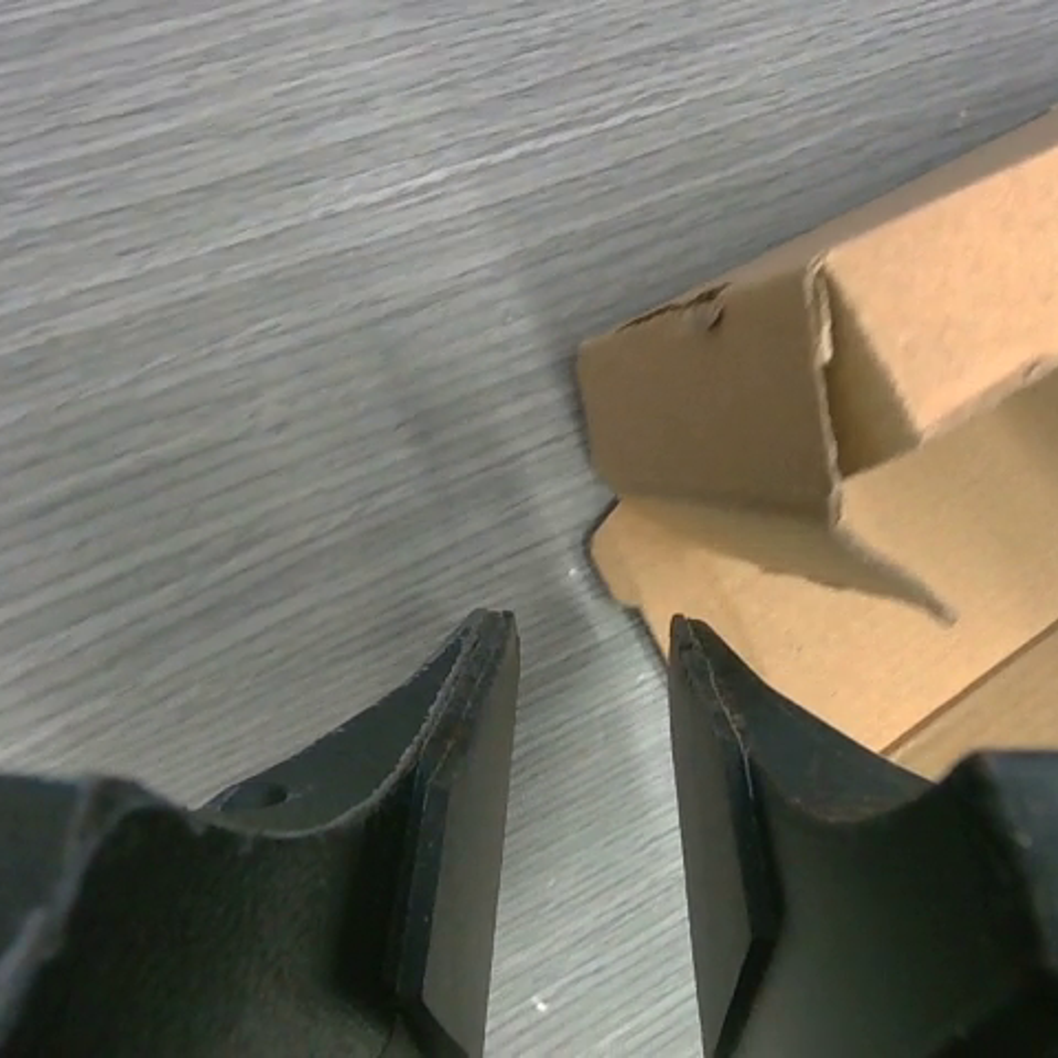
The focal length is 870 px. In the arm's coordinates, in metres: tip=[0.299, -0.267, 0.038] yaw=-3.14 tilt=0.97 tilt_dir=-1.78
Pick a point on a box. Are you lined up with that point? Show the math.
Box: at (909, 358)
Going straight down, the gripper lands at: (559, 632)
Gap right in the image ≈ 0.019 m
Gap up in the image ≈ 0.035 m
Image right, in the arm's axes = (cos(yaw), sin(yaw)) = (cos(-3.14), sin(-3.14)) = (-1.000, -0.002)
Image up, in the arm's axes = (-sin(yaw), cos(yaw)) = (0.002, -1.000)
Move = gap right × image right + gap up × image up = 0.019 × (-1.000, -0.002) + 0.035 × (0.002, -1.000) = (-0.019, -0.035) m
Goal = tip + move = (0.299, -0.267) + (-0.019, -0.035) = (0.280, -0.302) m
Length of the move = √((-0.019)² + (-0.035)²) = 0.040 m
Lined up (within 0.02 m)? 0.040 ≥ 0.02, so no
